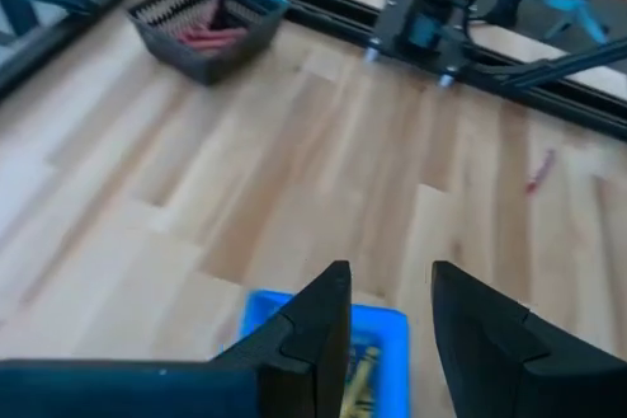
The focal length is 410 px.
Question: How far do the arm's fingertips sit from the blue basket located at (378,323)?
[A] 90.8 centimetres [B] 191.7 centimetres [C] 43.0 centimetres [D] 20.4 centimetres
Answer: [D]

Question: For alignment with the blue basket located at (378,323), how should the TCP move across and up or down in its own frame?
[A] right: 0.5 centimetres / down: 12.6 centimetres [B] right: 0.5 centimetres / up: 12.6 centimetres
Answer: [A]

